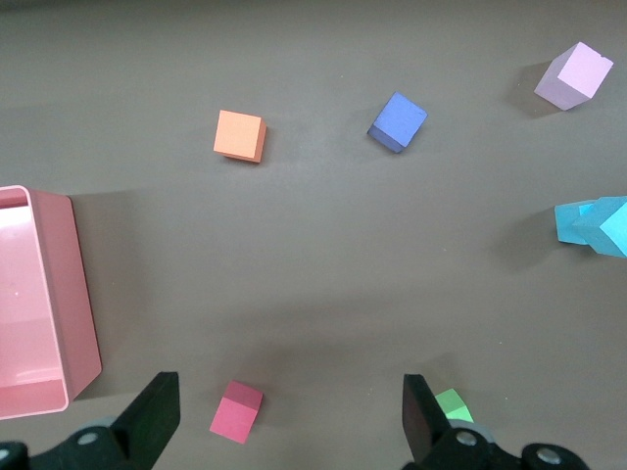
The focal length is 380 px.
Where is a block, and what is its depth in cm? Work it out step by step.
Pixel: (575, 73)
Opposite edges: (552, 63), (596, 91)
Size in the image = √((596 - 552)² + (91 - 63)²) = 52 px
Real size ≈ 7.6 cm
Depth = focal length · real size / size in the image = 380 · 7.6 / 52 = 55.5 cm
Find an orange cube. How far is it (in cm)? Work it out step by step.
Pixel: (240, 134)
Opposite edges: (217, 132), (263, 140)
Size in the image = √((263 - 217)² + (140 - 132)²) = 47 px
Real size ≈ 6.7 cm
Depth = focal length · real size / size in the image = 380 · 6.7 / 47 = 54.2 cm
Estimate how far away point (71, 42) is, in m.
0.596
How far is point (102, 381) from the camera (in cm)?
63.7
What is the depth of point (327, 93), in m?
0.603
